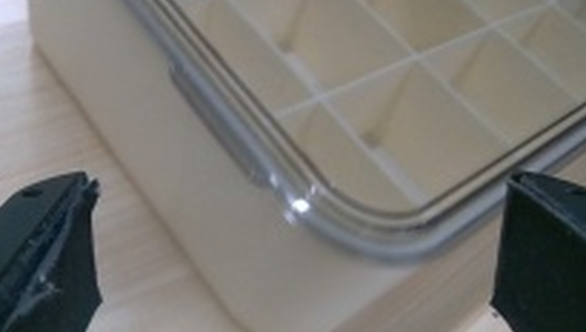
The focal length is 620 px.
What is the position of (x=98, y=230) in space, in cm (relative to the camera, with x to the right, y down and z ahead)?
(-7.0, 2.3, 21.8)

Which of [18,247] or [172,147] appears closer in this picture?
[18,247]

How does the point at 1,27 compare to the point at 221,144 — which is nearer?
the point at 221,144

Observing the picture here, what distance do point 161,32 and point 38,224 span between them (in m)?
0.10

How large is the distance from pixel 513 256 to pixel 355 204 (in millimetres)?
60

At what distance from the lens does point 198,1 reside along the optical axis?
23.7 cm

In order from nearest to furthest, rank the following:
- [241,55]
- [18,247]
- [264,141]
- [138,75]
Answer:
[18,247], [264,141], [138,75], [241,55]

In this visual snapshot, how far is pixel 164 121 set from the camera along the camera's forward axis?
7.44 inches

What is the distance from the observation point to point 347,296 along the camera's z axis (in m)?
0.18

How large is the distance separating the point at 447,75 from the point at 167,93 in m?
0.15

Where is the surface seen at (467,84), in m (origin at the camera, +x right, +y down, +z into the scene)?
(0.081, -0.038, 0.299)

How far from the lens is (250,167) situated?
15.7cm

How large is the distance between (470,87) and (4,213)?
0.25 meters

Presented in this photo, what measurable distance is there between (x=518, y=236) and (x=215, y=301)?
138 millimetres

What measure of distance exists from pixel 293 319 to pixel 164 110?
0.08 m

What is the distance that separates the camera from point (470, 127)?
0.811 ft

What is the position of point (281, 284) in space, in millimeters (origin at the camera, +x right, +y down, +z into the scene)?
(-4, 34, 177)

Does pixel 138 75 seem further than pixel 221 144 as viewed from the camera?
Yes

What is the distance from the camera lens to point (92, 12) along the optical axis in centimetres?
19.8

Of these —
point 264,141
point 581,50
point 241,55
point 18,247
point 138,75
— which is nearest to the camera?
point 18,247

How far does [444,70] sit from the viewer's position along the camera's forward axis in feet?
0.92

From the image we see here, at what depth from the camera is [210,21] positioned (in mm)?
246

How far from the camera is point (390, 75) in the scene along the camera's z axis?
0.25 m
